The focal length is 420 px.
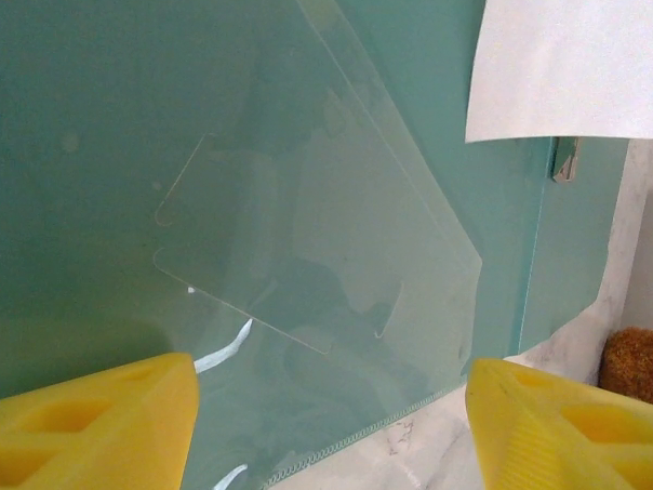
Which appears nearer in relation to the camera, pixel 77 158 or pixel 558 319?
pixel 77 158

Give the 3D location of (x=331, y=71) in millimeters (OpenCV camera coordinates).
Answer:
(1, -45, 109)

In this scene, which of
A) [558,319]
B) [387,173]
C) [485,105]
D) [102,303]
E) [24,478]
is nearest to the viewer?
[24,478]

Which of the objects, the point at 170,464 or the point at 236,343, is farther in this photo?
the point at 236,343

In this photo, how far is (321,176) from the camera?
113 mm

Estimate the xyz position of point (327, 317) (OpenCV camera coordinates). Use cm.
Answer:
(0.0, 2.1, 12.5)

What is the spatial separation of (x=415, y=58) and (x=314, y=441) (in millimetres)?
125

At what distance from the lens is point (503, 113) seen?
0.154 m

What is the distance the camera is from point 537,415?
6.6cm

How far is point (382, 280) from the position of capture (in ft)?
0.463

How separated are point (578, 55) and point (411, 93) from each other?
2.51 inches

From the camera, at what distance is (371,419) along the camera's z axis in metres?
0.155

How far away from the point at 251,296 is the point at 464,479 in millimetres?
209

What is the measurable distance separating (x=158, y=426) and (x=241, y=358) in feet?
0.104

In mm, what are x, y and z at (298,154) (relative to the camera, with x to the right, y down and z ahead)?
(-7, -23, 106)

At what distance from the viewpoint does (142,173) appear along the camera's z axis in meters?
0.081

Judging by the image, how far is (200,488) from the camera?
106mm

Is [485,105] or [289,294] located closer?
[289,294]

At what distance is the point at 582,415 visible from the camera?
6.9 cm

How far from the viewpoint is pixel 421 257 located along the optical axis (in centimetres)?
15.6

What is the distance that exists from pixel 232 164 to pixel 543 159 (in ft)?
0.651

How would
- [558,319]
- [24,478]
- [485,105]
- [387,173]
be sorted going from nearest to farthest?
[24,478]
[387,173]
[485,105]
[558,319]
